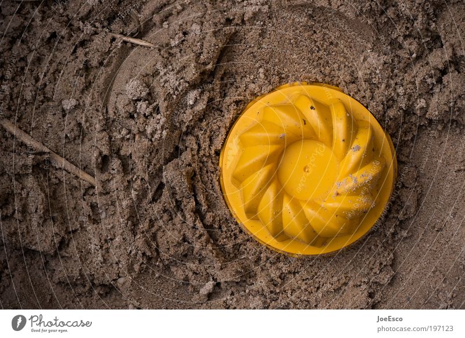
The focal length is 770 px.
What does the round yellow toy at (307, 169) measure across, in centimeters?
9.5 cm

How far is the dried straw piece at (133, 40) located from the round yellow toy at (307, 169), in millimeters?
120 mm

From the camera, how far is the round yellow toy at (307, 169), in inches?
16.4 in

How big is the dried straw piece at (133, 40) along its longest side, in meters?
0.026 m

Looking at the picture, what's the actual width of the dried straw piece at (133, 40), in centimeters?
0.3 cm

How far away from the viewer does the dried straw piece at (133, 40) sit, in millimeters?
429 mm

